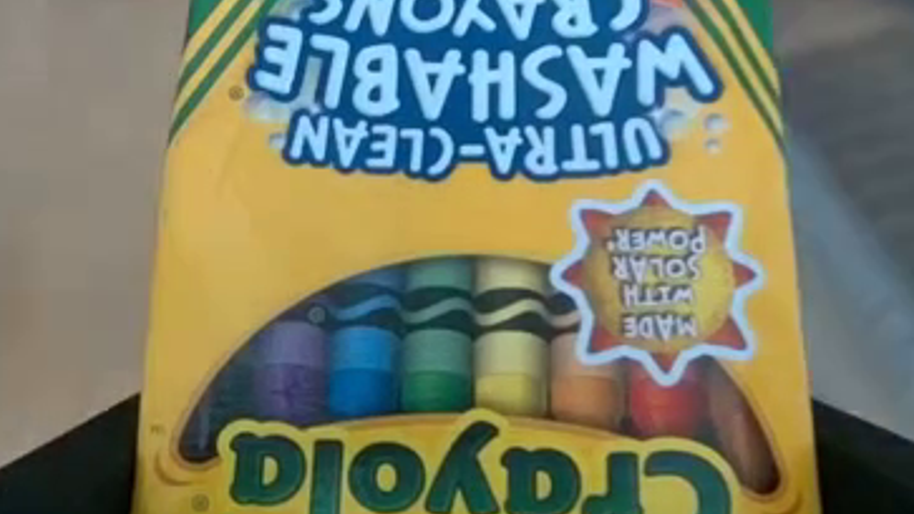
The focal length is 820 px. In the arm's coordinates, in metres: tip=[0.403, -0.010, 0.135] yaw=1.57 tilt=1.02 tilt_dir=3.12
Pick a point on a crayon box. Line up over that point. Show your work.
Crayon box: at (479, 409)
Spot straight below the gripper: (452, 403)
Gap right in the picture ~ -0.001 m
Gap up in the picture ~ -0.015 m
Picture right, in the arm's axes = (cos(yaw), sin(yaw)) = (cos(1.57), sin(1.57)) = (0.001, 1.000)
Picture up, in the arm's axes = (-sin(yaw), cos(yaw)) = (-1.000, 0.001)
Move = gap right * picture right + gap up * picture up = -0.001 * (0.001, 1.000) + (-0.015) * (-1.000, 0.001) = (0.015, -0.001) m
Goal = tip + move = (0.403, -0.010) + (0.015, -0.001) = (0.418, -0.011) m
Length of the move = sqrt(0.015**2 + (-0.001)**2) = 0.015 m
Lined up to begin with (within 0.02 m)? 0.015 < 0.02, so yes
